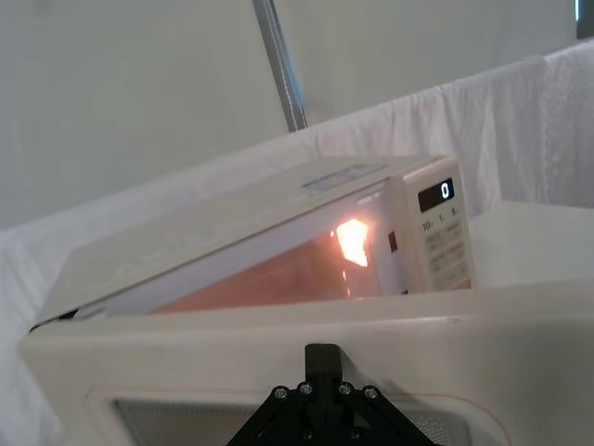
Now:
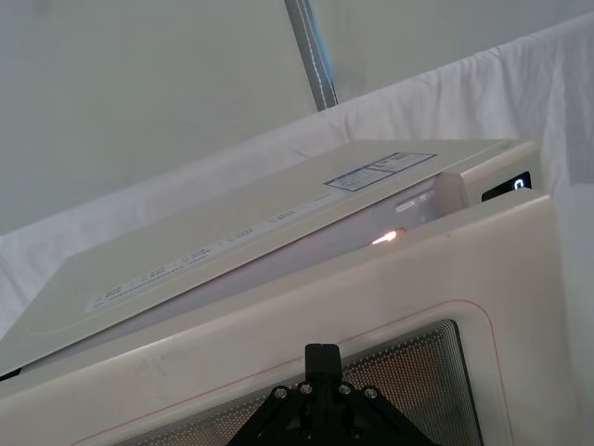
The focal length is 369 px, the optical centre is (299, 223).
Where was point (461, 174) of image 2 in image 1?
[403, 177]
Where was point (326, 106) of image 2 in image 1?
[296, 128]
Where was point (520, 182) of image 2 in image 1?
[445, 186]
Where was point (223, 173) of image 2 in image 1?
[209, 181]
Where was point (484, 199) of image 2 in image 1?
[420, 199]
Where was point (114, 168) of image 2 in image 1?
[101, 177]
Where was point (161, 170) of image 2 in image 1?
[146, 180]
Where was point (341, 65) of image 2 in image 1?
[310, 94]
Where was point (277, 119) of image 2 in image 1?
[252, 138]
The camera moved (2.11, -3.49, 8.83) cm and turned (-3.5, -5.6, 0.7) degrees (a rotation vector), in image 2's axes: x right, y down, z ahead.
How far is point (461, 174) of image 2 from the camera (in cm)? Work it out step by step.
Same point in image 1: (403, 177)
Lens distortion: small
Without the rotation = (403, 177) rotated by (3.5, 5.6, -0.7) degrees = (444, 150)
Shift in y = 150 - 174 = -24 px
Pixels from centre = 150 - 223 = -73 px
Depth = (focal length * move down - pixels from centre * move ahead) / shift = (369 * (-3.49) - (-73) * 8.83) / (-24) = (-1287.81 - (-644.59)) / (-24) = -643.22 / (-24) = 26.8 cm
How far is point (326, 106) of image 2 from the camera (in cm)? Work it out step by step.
Same point in image 1: (296, 128)
Lens distortion: small
Without the rotation = (296, 128) rotated by (3.5, 5.6, -0.7) degrees = (331, 103)
Shift in x = 331 - 326 = 5 px, too small to triangulate
Estimated depth ≈ 84.6 cm
